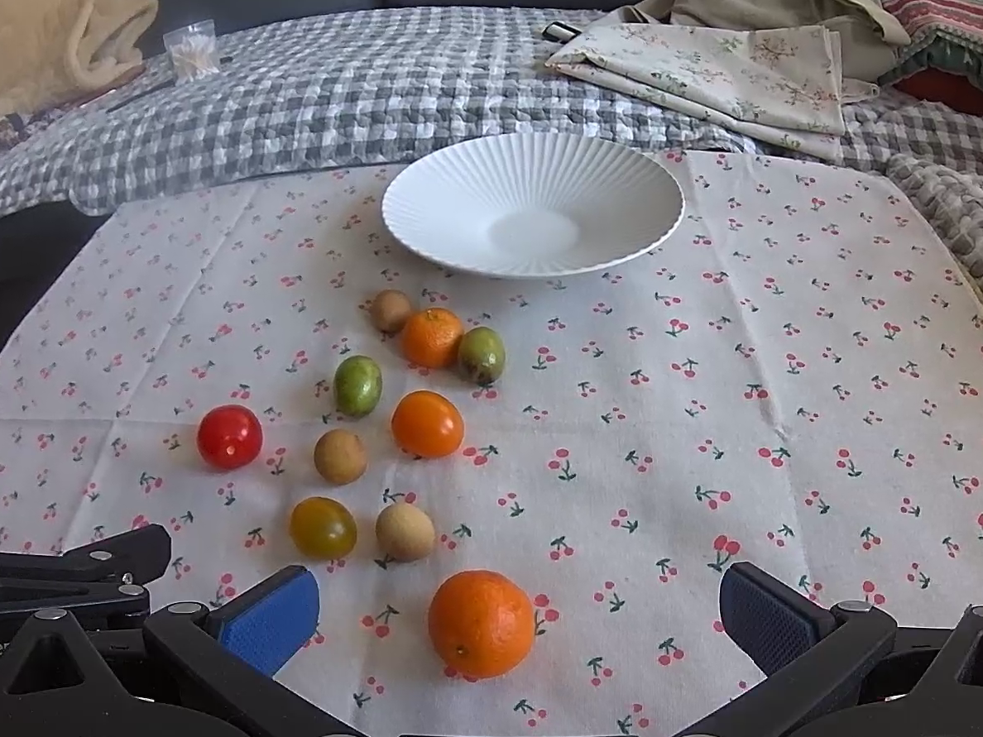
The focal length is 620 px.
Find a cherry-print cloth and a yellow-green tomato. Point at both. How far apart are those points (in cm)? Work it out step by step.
Cherry-print cloth: pixel (769, 363), depth ≈ 35.8 cm
Yellow-green tomato: pixel (323, 528), depth ≈ 27.1 cm
Offset in the image plane ≈ 25.8 cm
Depth offset = 35.8 - 27.1 = 8.7 cm
Total distance = √(offset in the image plane² + depth offset²) = √(25.8² + 8.7²) = 27.2 cm
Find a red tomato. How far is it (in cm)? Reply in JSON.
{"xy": [228, 435], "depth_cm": 30.4}
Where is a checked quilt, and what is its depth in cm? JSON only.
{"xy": [371, 90], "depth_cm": 54.4}
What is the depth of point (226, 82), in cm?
60.0
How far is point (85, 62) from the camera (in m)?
0.732
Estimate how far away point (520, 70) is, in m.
0.568
